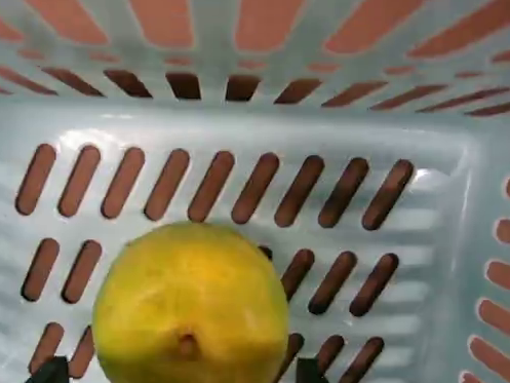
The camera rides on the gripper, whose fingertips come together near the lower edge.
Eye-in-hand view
Looking at this wrist-camera photo, should the end effector go up or down to be pointed right at the basket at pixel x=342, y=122?
Answer: up
